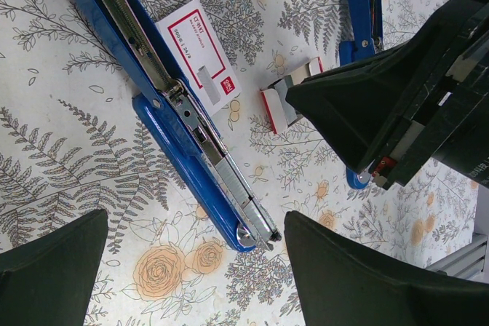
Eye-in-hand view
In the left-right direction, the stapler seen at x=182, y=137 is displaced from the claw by one centimetre left.
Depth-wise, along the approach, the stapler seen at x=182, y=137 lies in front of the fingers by six centimetres.
